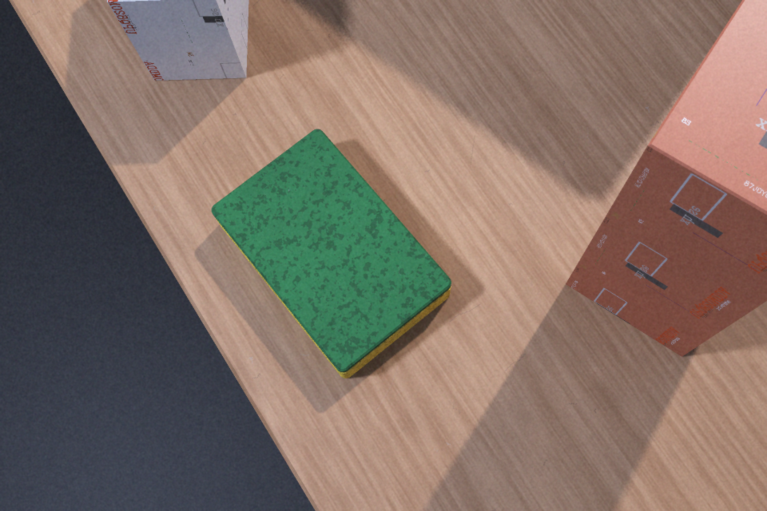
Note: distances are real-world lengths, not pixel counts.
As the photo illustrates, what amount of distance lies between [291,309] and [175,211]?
0.320ft

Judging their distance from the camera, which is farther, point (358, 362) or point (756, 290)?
point (358, 362)

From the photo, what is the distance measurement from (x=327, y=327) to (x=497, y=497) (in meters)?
0.121

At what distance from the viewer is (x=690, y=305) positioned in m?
0.419

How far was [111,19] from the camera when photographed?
557 millimetres

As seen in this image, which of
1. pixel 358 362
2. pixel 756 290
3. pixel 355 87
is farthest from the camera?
pixel 355 87

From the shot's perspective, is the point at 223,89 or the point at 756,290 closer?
the point at 756,290

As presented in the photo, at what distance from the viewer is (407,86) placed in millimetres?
537

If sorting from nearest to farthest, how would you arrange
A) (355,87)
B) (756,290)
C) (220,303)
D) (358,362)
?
1. (756,290)
2. (358,362)
3. (220,303)
4. (355,87)

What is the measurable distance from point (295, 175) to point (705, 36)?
0.822 ft

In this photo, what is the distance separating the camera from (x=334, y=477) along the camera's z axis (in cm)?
47.8

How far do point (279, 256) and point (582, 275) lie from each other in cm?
15.5

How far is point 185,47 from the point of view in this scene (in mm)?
507

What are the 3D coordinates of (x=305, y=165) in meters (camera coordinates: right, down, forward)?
(-0.041, -0.048, 0.498)

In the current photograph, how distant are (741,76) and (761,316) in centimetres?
20.7

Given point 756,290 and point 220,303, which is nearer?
point 756,290

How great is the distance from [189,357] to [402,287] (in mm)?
952

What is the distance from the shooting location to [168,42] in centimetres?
50.2

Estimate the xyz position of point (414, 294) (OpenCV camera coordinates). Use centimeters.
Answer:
(1.6, 2.0, 47.6)

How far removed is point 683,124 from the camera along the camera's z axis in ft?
1.049

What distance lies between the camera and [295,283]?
0.480 meters

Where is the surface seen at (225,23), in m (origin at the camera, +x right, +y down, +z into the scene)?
(-0.082, -0.120, 0.485)

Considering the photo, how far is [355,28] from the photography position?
54.9 centimetres
